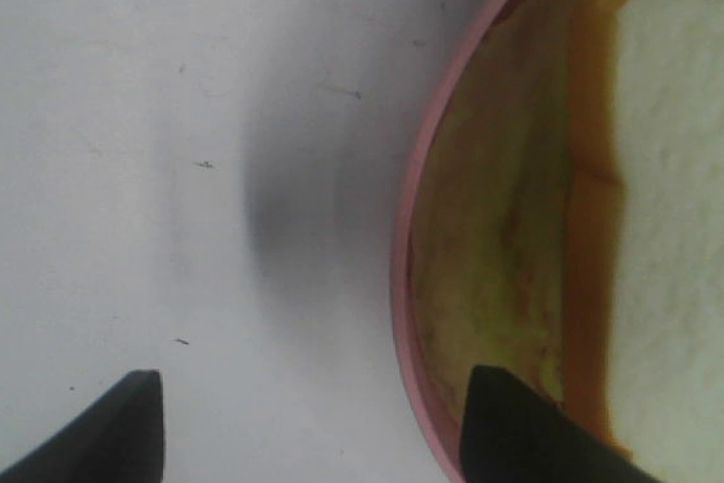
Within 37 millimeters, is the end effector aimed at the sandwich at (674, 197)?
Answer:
no
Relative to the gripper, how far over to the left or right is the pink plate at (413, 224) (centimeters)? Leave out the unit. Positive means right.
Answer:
+3
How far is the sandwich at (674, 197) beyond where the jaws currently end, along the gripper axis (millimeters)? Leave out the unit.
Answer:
20
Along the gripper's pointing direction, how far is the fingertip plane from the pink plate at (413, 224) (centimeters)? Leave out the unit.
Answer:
6
